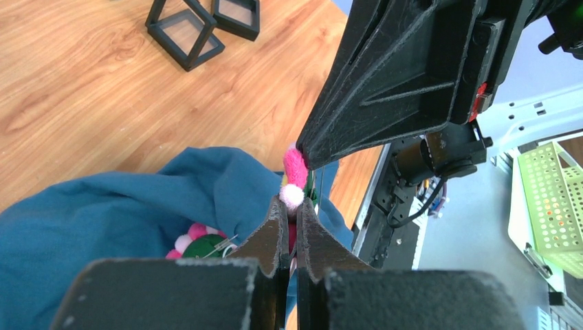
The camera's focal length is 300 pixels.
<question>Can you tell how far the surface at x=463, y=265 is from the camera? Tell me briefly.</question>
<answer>Close to 519 millimetres.</answer>
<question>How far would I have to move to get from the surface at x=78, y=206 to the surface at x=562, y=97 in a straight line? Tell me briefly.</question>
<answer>It's about 512 millimetres.</answer>
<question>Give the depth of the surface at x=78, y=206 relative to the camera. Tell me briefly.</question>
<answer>Roughly 229 millimetres from the viewpoint.</answer>
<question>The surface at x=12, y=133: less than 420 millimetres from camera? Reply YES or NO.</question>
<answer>YES.</answer>
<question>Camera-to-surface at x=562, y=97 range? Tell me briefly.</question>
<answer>It's 349 millimetres away.</answer>
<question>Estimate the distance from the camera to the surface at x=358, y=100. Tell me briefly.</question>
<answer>That's 130 millimetres.</answer>
